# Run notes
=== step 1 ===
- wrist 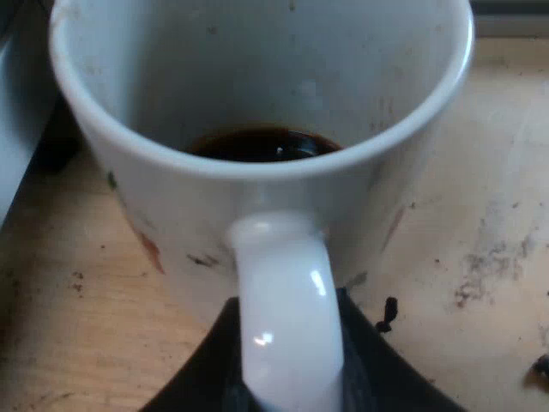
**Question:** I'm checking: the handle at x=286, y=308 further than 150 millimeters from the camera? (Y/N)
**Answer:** N

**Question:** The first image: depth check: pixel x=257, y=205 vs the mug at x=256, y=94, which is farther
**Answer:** the mug at x=256, y=94

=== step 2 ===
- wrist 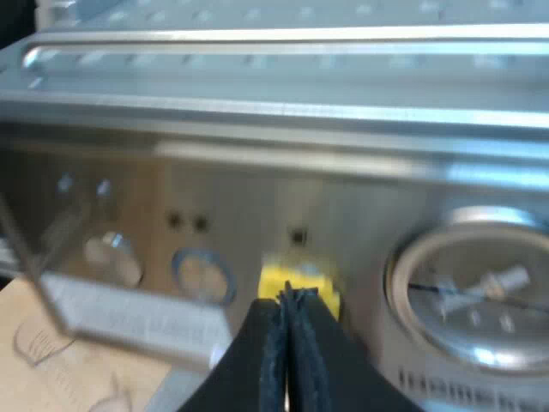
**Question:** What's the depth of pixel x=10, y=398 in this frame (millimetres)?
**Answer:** ~471 millimeters

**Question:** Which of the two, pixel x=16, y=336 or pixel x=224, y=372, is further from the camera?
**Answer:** pixel x=16, y=336

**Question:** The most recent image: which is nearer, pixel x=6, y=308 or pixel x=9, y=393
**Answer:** pixel x=9, y=393

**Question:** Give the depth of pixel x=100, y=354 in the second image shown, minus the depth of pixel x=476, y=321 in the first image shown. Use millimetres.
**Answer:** 325 millimeters

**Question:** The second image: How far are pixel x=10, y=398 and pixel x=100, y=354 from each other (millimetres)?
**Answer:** ~83 millimeters

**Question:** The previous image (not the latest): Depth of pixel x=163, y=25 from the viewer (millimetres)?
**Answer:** ~142 millimeters

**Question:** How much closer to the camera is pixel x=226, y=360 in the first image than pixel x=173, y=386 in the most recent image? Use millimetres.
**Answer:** 335 millimeters

